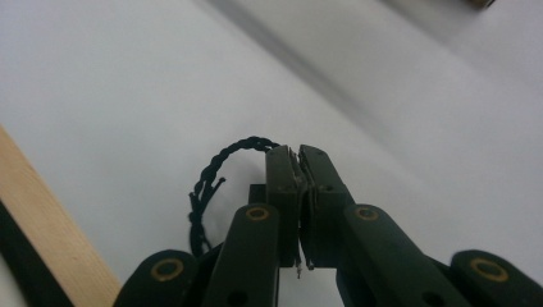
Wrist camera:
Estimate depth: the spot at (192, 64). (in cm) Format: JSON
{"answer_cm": 15.8}
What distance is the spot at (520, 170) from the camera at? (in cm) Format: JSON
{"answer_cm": 13.8}
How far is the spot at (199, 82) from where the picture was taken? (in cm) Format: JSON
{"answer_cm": 15.5}
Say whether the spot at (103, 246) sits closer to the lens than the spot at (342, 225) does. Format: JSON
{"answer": false}
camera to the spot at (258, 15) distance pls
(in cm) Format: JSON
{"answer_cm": 16.4}
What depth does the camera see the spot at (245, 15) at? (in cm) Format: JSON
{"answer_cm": 16.5}
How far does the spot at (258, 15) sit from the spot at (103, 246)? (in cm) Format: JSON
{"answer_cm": 15.0}
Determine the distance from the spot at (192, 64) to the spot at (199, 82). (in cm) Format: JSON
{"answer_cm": 1.2}
